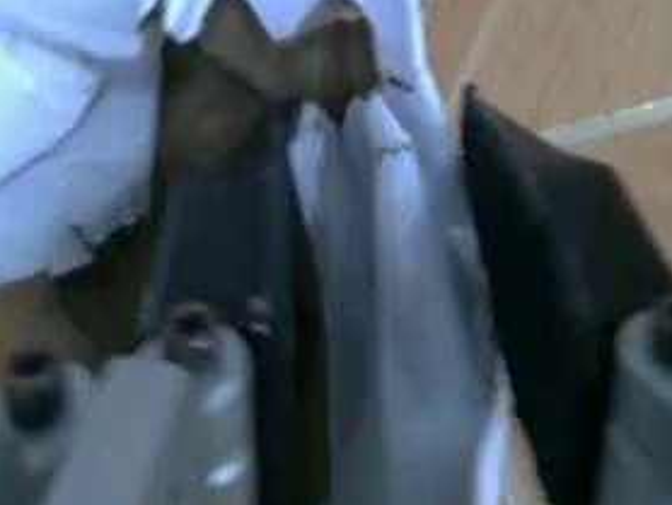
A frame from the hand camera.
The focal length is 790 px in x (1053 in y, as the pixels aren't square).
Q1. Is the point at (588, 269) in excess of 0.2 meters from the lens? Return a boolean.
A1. False

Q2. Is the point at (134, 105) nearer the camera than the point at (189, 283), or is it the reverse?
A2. The point at (189, 283).

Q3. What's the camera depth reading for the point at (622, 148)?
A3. 0.164 meters.

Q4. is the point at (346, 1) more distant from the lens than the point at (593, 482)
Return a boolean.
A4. True

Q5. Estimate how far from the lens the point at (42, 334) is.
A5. 0.146 meters.

